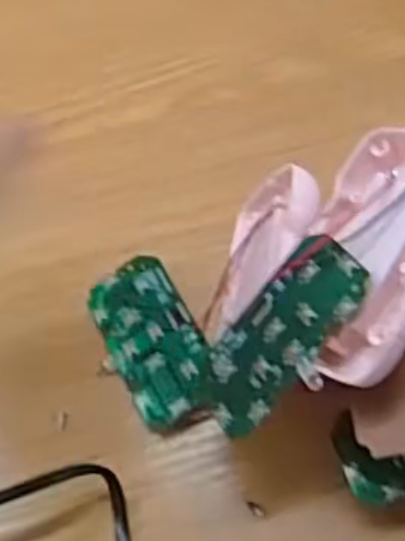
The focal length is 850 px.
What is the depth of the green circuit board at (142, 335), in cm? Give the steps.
Endpoints: (113, 272), (198, 419)
Actual size ≈ 7.1 cm
Size in the image = √((198 - 113)² + (419 - 272)²) = 170 px
Depth = focal length × actual size / size in the image = 850 × 7.1 / 170 = 35.5 cm
